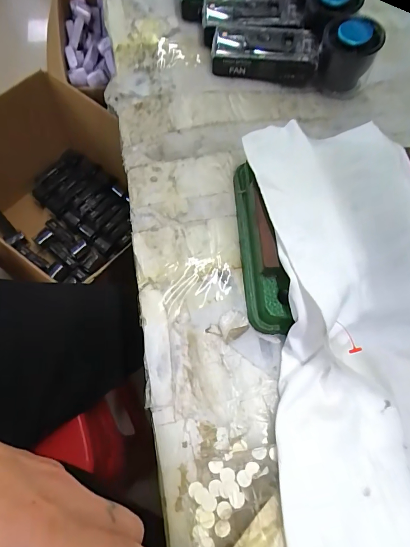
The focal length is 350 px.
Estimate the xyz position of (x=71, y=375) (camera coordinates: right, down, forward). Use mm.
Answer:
(-206, 156, 540)

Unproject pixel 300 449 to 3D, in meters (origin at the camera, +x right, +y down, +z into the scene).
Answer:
(0.059, 0.109, 0.218)

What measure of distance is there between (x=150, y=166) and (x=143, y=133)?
0.032 m

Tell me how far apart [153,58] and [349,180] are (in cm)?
24.2

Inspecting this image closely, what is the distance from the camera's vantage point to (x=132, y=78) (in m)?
0.346

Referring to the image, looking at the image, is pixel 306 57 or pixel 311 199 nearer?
pixel 311 199

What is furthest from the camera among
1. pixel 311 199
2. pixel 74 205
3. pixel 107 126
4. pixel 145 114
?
pixel 74 205

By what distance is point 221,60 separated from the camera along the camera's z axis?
13.07 inches

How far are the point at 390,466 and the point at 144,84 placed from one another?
1.236 ft

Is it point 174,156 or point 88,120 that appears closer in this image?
point 174,156

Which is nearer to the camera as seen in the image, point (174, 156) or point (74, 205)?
point (174, 156)

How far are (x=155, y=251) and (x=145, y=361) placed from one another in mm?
88

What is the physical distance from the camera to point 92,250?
106.2 cm

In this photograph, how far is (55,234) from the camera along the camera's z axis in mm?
1082

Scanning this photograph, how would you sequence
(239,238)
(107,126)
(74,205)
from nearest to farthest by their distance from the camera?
(239,238) < (107,126) < (74,205)

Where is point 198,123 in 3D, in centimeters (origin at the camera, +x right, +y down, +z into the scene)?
(-0.6, -13.7, 32.1)

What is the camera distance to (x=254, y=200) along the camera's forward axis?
0.908 feet

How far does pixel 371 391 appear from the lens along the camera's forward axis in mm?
238

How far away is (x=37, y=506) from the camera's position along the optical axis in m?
0.157

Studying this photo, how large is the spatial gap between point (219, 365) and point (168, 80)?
273mm

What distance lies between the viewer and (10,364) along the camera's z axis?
50.5 cm

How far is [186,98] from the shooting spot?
0.330 metres

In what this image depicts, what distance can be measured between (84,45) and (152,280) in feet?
4.097
